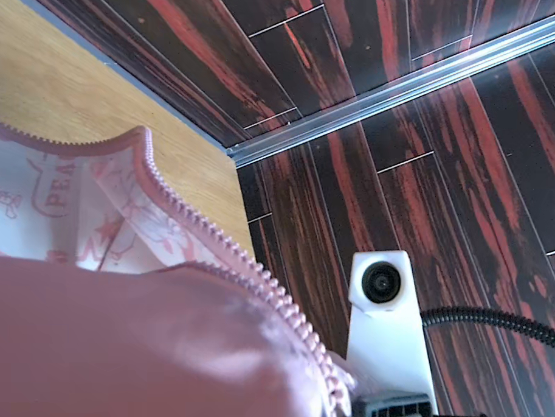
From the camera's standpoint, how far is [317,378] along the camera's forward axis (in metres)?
0.093

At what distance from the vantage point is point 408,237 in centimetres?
72.0

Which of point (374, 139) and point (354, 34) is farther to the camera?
point (374, 139)

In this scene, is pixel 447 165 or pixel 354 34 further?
pixel 447 165

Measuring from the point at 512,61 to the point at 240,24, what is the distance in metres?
0.516

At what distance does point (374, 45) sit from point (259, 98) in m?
0.211

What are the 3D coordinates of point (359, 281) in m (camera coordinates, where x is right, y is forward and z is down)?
(0.046, 0.220, 0.037)

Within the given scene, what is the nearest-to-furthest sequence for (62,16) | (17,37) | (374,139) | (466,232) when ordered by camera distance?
(17,37) < (62,16) < (466,232) < (374,139)

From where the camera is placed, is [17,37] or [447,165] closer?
[17,37]

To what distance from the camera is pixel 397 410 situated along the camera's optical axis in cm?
17.6

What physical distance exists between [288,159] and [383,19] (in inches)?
12.96

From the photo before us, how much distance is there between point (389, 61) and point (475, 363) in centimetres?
49.5

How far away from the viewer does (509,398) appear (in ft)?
2.016

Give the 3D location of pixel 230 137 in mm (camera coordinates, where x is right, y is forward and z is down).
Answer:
(-86, 822, -129)

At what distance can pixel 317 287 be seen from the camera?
0.762 meters

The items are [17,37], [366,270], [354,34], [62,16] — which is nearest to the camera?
[366,270]

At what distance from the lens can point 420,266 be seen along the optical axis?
701 mm

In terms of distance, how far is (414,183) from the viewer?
73.6cm

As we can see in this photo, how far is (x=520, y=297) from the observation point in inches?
25.02

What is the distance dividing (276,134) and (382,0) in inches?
13.19

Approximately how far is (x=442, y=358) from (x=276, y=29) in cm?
54.8

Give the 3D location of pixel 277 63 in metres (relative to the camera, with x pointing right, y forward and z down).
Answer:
(0.004, 0.636, -0.209)

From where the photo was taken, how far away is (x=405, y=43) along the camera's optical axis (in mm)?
660
